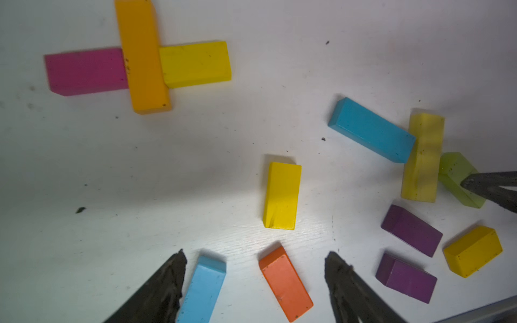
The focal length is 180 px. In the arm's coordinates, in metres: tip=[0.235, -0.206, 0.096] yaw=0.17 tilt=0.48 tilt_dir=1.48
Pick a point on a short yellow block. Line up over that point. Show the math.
Short yellow block: pixel (281, 195)
Spot straight below the gripper: (244, 211)
Gap right in the image ≈ 0.035 m
Gap up in the image ≈ 0.016 m
Image right, in the arm's axes = (cos(yaw), sin(yaw)) = (cos(0.17), sin(0.17)) = (0.986, 0.169)
Image up, in the arm's axes = (-sin(yaw), cos(yaw)) = (-0.169, 0.986)
Move = gap right × image right + gap up × image up = 0.035 × (0.986, 0.169) + 0.016 × (-0.169, 0.986) = (0.032, 0.022) m
Target = tip + move = (0.235, -0.206) + (0.032, 0.022) = (0.267, -0.184) m
Distance to move = √(0.032² + 0.022²) = 0.039 m
Lined up before the move (within 0.02 m)? 0.039 ≥ 0.02, so no
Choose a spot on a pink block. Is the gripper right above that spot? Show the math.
Pink block: pixel (84, 70)
Spot straight below the gripper: (244, 211)
Gap right in the image ≈ -0.136 m
Gap up in the image ≈ 0.121 m
Image right, in the arm's axes = (cos(yaw), sin(yaw)) = (cos(0.17), sin(0.17)) = (0.986, 0.169)
Image up, in the arm's axes = (-sin(yaw), cos(yaw)) = (-0.169, 0.986)
Move = gap right × image right + gap up × image up = -0.136 × (0.986, 0.169) + 0.121 × (-0.169, 0.986) = (-0.155, 0.096) m
Target = tip + move = (0.235, -0.206) + (-0.155, 0.096) = (0.080, -0.110) m
Distance to move = √((-0.155)² + 0.096²) = 0.182 m
Lined up (within 0.02 m)? 0.182 ≥ 0.02, so no
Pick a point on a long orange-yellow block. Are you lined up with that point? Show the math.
Long orange-yellow block: pixel (141, 55)
Spot straight below the gripper: (244, 211)
Gap right in the image ≈ -0.089 m
Gap up in the image ≈ 0.135 m
Image right, in the arm's axes = (cos(yaw), sin(yaw)) = (cos(0.17), sin(0.17)) = (0.986, 0.169)
Image up, in the arm's axes = (-sin(yaw), cos(yaw)) = (-0.169, 0.986)
Move = gap right × image right + gap up × image up = -0.089 × (0.986, 0.169) + 0.135 × (-0.169, 0.986) = (-0.111, 0.118) m
Target = tip + move = (0.235, -0.206) + (-0.111, 0.118) = (0.124, -0.088) m
Distance to move = √((-0.111)² + 0.118²) = 0.162 m
Lined up (within 0.02 m)? 0.162 ≥ 0.02, so no
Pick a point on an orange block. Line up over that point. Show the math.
Orange block: pixel (285, 284)
Spot straight below the gripper: (244, 211)
Gap right in the image ≈ 0.039 m
Gap up in the image ≈ -0.067 m
Image right, in the arm's axes = (cos(yaw), sin(yaw)) = (cos(0.17), sin(0.17)) = (0.986, 0.169)
Image up, in the arm's axes = (-sin(yaw), cos(yaw)) = (-0.169, 0.986)
Move = gap right × image right + gap up × image up = 0.039 × (0.986, 0.169) + (-0.067) × (-0.169, 0.986) = (0.050, -0.059) m
Target = tip + move = (0.235, -0.206) + (0.050, -0.059) = (0.285, -0.265) m
Distance to move = √(0.050² + (-0.059)²) = 0.077 m
Lined up before the move (within 0.02 m)? 0.077 ≥ 0.02, so no
